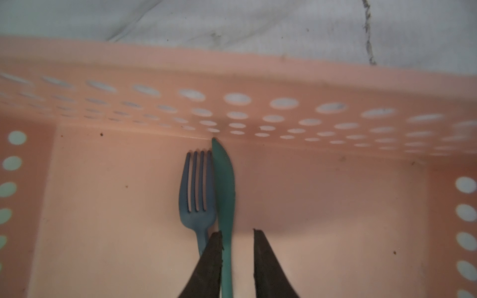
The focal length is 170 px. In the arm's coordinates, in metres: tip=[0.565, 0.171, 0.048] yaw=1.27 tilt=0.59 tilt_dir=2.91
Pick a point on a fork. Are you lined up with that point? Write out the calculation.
Fork: at (197, 218)
Going straight down, the gripper lands at: (234, 230)
Offset right in the image ~ -0.022 m
Offset up in the image ~ 0.009 m
Image right, in the arm's axes = (cos(yaw), sin(yaw)) = (cos(1.27), sin(1.27)) = (0.296, 0.955)
Image up, in the arm's axes = (-sin(yaw), cos(yaw)) = (-0.955, 0.296)
Move = offset right * image right + offset up * image up = -0.022 * (0.296, 0.955) + 0.009 * (-0.955, 0.296) = (-0.015, -0.018) m
Goal = tip + move = (0.565, 0.171) + (-0.015, -0.018) = (0.550, 0.153) m
Length of the move = sqrt((-0.015)**2 + (-0.018)**2) = 0.023 m
Lined up (within 0.02 m)? 0.023 >= 0.02, so no
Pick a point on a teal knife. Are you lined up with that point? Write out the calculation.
Teal knife: at (224, 179)
Going straight down, the gripper lands at: (234, 230)
Offset right in the image ~ -0.006 m
Offset up in the image ~ 0.030 m
Image right, in the arm's axes = (cos(yaw), sin(yaw)) = (cos(1.27), sin(1.27)) = (0.296, 0.955)
Image up, in the arm's axes = (-sin(yaw), cos(yaw)) = (-0.955, 0.296)
Move = offset right * image right + offset up * image up = -0.006 * (0.296, 0.955) + 0.030 * (-0.955, 0.296) = (-0.030, 0.003) m
Goal = tip + move = (0.565, 0.171) + (-0.030, 0.003) = (0.535, 0.174) m
Length of the move = sqrt((-0.030)**2 + 0.003**2) = 0.030 m
Lined up (within 0.02 m)? 0.030 >= 0.02, so no
